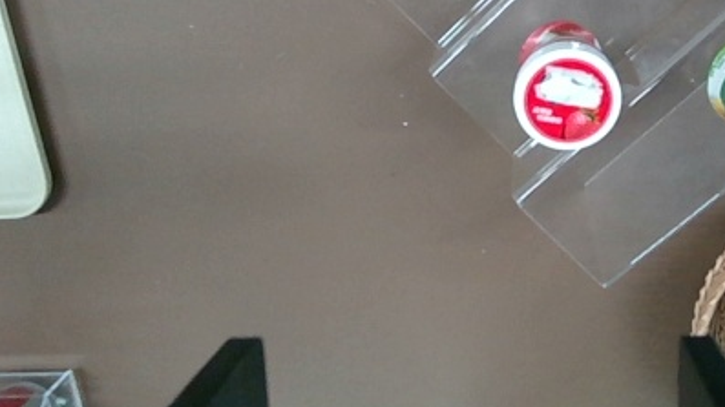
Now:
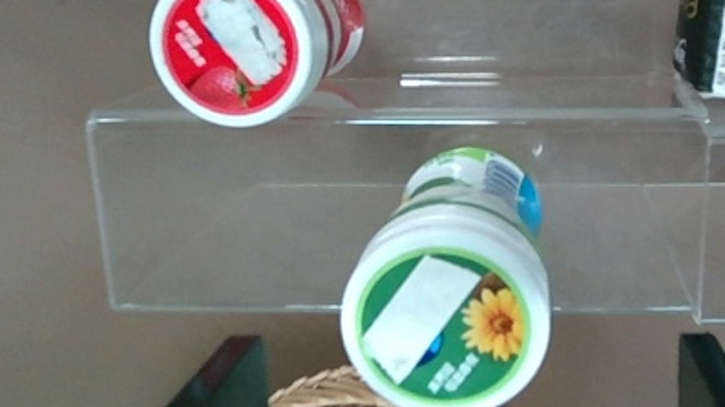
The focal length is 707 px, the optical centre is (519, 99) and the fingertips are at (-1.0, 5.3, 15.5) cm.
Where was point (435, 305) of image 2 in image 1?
out of view
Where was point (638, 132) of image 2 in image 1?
out of view
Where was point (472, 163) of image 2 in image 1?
out of view
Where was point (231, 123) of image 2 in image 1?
[598, 138]
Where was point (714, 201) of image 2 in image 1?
out of view
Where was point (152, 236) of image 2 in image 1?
[593, 234]
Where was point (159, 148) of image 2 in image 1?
[564, 185]
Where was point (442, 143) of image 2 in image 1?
[695, 63]
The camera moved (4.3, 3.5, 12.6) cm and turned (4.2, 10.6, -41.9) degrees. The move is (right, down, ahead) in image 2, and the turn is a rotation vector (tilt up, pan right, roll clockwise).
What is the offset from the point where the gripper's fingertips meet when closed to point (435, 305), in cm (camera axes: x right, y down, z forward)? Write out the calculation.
Match in image 1: out of view, so can't triangulate
Depth ≈ 17.9 cm
Right of the camera = (x − centre x) × depth / focal length = (435 − 519) × 17.9 / 707 = -2.1 cm
Down from the camera = (y − centre y) × depth / focal length = (305 − 99) × 17.9 / 707 = 5.2 cm
From the fingertips = (right, down, depth) − fingertips = (-2.1, 5.2, 17.9) − (-1.0, 5.3, 15.5) = (-1.1, -0.1, 2.4) cm
Would the fingertips close on that exact spot? no
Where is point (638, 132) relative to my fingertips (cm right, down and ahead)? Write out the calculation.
Match in image 1: out of view, so can't triangulate
Depth ≈ 26.0 cm
Right of the camera = (x − centre x) × depth / focal length = (638 − 519) × 26.0 / 707 = 4.4 cm
Down from the camera = (y − centre y) × depth / focal length = (132 − 99) × 26.0 / 707 = 1.2 cm
From the fingertips = (right, down, depth) − fingertips = (4.4, 1.2, 26.0) − (-1.0, 5.3, 15.5) = (5.4, -4.1, 10.5) cm
Would the fingertips close on that exact spot? no
